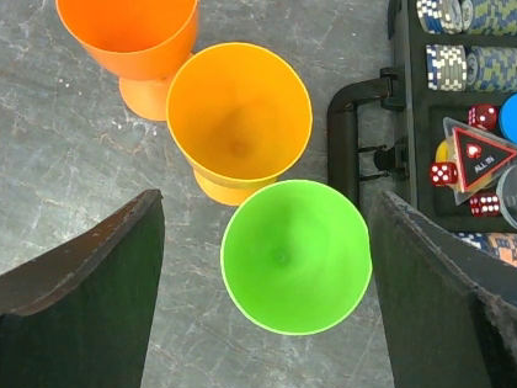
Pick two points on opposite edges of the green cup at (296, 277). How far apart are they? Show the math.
Physical size ≈ 8.3 cm
Opposite edges: (296, 180), (296, 335)
Size in pixels = 335 − 180 = 155 px
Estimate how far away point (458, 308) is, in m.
0.08
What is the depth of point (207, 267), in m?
0.44
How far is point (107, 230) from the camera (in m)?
0.11
